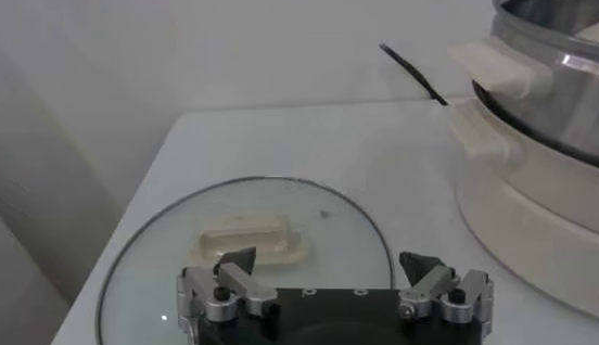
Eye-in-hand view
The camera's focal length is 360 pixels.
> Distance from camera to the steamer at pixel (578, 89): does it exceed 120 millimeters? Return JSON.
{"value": true}
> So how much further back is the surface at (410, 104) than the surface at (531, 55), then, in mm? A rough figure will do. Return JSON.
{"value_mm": 363}
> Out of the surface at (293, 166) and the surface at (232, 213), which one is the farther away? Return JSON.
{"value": "surface at (293, 166)"}
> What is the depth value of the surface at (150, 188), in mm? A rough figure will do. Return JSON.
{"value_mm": 478}
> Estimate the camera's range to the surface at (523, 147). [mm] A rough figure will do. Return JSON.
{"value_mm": 278}
